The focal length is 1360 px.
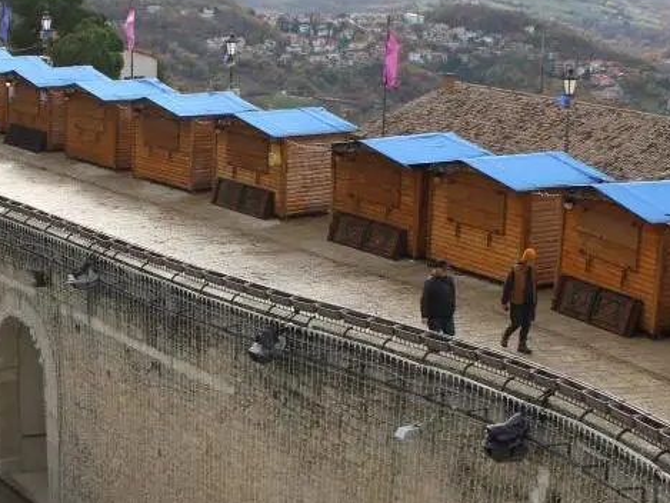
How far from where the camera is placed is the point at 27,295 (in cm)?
1967

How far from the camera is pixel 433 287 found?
48.4 ft

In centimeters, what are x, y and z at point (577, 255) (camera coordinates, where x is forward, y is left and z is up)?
(1705, -298, -6)

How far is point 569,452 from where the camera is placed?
11.5 meters

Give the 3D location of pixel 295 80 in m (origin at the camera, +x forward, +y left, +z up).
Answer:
(60.69, 1.82, 7.51)

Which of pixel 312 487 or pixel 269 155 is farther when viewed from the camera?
pixel 269 155

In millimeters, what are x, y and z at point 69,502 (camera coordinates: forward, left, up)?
(19546, 3906, -3683)

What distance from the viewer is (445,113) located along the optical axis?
29.4 meters

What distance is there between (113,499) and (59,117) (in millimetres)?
12617

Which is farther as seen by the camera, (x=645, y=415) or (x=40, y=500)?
(x=40, y=500)

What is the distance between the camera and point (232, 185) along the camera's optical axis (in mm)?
23680

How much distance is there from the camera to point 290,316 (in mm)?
14876

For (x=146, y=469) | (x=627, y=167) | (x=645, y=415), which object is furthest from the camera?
(x=627, y=167)

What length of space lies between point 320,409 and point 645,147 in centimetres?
1296

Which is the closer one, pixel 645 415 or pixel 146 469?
pixel 645 415

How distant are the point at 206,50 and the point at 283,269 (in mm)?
59934

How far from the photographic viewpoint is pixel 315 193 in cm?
2304

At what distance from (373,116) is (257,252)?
29.1 meters

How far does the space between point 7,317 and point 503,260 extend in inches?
298

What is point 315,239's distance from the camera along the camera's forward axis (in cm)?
2140

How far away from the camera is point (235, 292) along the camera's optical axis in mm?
15798

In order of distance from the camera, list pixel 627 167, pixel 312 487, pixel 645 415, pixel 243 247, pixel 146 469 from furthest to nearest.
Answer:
pixel 627 167
pixel 243 247
pixel 146 469
pixel 312 487
pixel 645 415

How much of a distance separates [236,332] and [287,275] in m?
3.57
